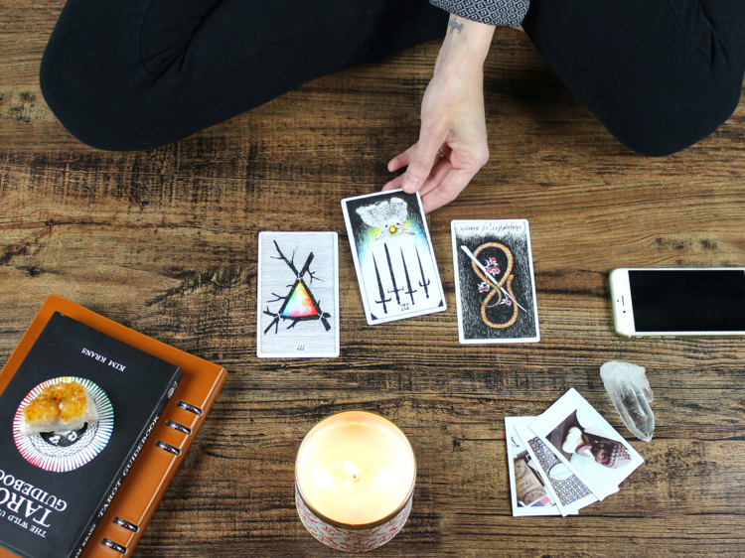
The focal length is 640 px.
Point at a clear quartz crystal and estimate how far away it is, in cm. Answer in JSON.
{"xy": [630, 396], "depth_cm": 59.7}
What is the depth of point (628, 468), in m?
0.596
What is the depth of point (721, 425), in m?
0.616
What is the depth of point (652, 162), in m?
0.678
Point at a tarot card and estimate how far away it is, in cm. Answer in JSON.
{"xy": [392, 256], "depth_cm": 62.9}
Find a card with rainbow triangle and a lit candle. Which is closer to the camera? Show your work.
Card with rainbow triangle: pixel (298, 295), depth ~ 61.5 cm
Lit candle: pixel (355, 481), depth ~ 49.2 cm
Compare the depths: 49.2 < 61.5
Answer: lit candle
